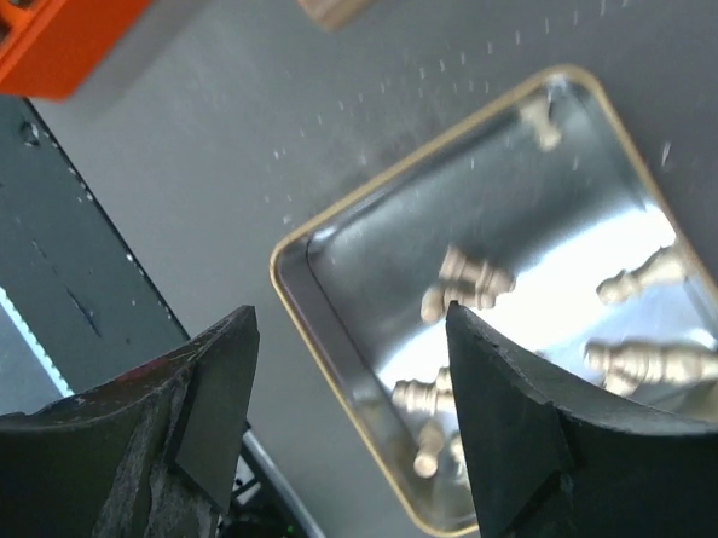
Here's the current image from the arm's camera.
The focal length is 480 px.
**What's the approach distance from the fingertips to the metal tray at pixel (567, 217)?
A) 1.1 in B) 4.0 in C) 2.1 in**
B)

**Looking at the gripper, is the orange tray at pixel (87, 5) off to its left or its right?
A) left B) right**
A)

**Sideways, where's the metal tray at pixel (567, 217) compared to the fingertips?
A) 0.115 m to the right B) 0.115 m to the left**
A)

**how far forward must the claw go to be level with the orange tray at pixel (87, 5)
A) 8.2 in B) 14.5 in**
A)

